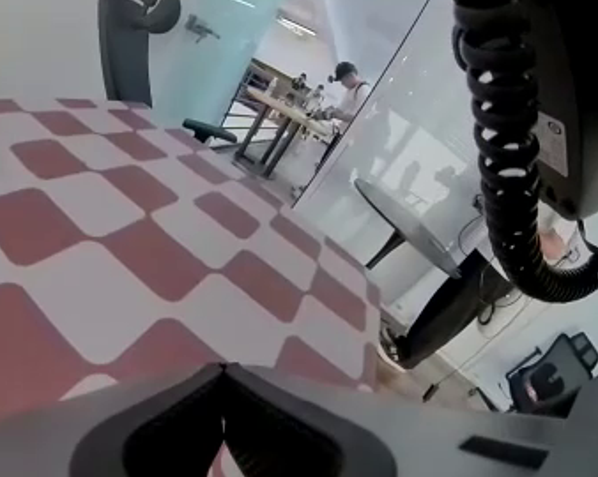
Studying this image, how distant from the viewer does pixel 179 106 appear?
1.33 m

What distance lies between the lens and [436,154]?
5.941 ft

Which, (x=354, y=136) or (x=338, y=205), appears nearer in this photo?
(x=354, y=136)

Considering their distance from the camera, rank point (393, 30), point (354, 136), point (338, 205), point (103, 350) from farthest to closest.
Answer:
1. point (393, 30)
2. point (338, 205)
3. point (354, 136)
4. point (103, 350)

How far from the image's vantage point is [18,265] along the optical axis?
0.374ft

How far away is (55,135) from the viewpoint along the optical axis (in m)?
0.23

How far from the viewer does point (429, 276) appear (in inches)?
83.04

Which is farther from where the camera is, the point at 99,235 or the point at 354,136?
the point at 354,136

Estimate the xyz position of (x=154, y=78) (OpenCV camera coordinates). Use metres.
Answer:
(-0.627, -0.761, 1.001)

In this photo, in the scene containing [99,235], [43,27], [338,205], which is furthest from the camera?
[338,205]

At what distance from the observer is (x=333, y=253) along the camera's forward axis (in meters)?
0.44

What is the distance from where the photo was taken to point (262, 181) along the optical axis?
2828 millimetres

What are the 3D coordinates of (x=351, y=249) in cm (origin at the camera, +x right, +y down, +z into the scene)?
(41.5, 9.1, 218.4)

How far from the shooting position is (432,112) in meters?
1.71

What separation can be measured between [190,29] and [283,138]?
198.2cm

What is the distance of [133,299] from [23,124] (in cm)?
29.2

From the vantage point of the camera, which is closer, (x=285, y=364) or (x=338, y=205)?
(x=285, y=364)

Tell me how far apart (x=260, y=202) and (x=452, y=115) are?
1851 mm

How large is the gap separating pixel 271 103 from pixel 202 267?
2630 millimetres

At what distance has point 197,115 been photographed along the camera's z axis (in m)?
1.56

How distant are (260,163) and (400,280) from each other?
79.28 inches

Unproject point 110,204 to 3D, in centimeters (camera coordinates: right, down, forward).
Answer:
(-17.8, -3.4, 21.3)

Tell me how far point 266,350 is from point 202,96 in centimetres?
170.2
